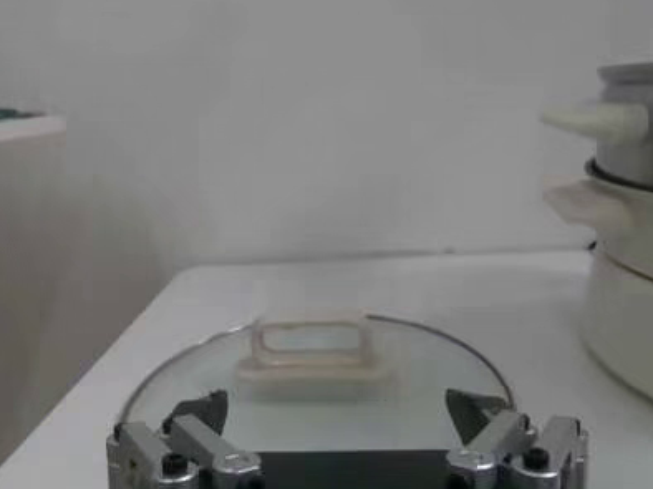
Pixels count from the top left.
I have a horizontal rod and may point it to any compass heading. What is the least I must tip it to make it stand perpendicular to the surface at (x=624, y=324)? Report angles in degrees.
1
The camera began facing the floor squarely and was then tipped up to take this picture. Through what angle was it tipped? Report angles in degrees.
73
